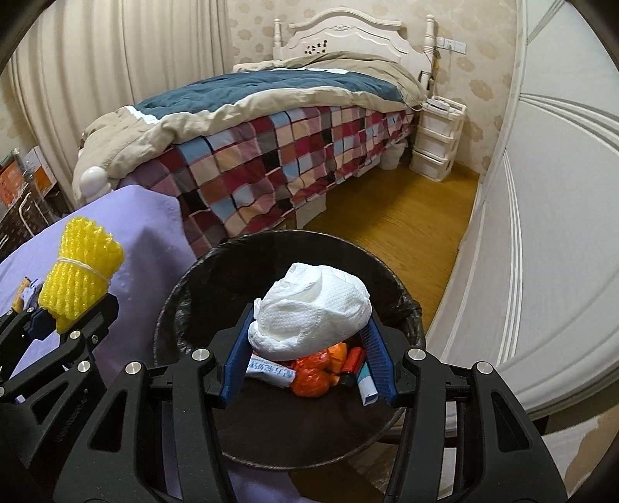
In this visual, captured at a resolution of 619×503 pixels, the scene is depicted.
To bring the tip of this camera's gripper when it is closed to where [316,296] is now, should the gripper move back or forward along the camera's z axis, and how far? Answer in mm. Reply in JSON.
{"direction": "back", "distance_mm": 40}

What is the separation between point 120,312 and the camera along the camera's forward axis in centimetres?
16.3

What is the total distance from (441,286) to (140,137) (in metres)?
1.116

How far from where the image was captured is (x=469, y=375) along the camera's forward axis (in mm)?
63

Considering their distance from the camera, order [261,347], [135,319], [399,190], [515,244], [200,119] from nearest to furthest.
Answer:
[261,347] → [135,319] → [515,244] → [200,119] → [399,190]

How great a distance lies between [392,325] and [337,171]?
0.793 m

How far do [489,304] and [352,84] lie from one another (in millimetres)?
889

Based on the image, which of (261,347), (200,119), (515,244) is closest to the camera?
(261,347)

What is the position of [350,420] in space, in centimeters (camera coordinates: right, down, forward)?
(4.0, 16.8, 19.0)

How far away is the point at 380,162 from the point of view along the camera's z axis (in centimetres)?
150.0

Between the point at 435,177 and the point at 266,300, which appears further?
the point at 435,177

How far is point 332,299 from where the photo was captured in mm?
90

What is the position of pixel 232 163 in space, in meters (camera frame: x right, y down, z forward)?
(-0.190, -0.211, 0.534)

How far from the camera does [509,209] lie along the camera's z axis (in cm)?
39.0

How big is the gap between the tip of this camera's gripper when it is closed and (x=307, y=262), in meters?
0.180

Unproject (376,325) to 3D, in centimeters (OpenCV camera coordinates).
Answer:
(2.8, 3.2, 9.4)

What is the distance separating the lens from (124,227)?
0.217 meters

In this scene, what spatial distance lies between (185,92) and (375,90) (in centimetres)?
85.2

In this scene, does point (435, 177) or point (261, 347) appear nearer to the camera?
point (261, 347)

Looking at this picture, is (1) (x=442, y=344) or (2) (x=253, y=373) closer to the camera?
(2) (x=253, y=373)

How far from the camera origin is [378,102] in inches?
35.18

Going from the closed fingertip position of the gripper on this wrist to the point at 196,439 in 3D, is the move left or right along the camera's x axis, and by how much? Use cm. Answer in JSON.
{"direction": "left", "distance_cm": 2.9}

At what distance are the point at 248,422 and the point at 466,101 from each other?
2.013 metres

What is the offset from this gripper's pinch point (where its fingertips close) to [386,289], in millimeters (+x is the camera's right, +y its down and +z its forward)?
(84, 7, 126)

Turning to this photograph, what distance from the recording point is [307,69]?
52.61 inches

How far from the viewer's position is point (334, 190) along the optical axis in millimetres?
1350

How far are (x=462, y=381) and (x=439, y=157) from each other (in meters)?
1.668
